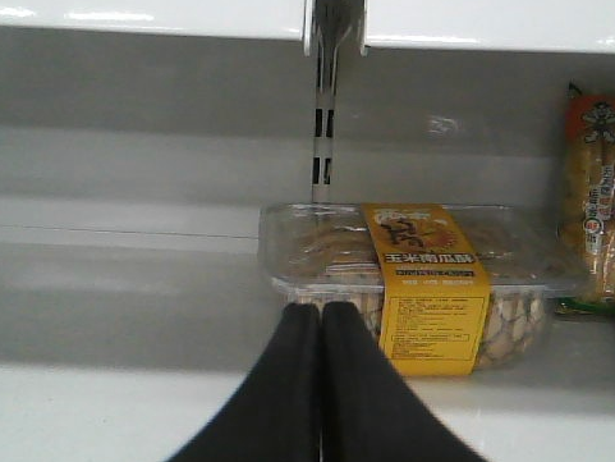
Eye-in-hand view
lens-to-surface at <468, 177> distance: 62.5 cm
the surface at <91, 352> distance from lens: 50.5 cm
the surface at <435, 136> minus the surface at <367, 31> depth: 40.2 cm
the surface at <540, 113> range from camera: 59.3 cm
the surface at <161, 46> depth estimate: 58.8 cm
range to the surface at <267, 10>: 22.9 cm
Distance (the surface at <267, 10>, the surface at <367, 31>): 4.4 cm
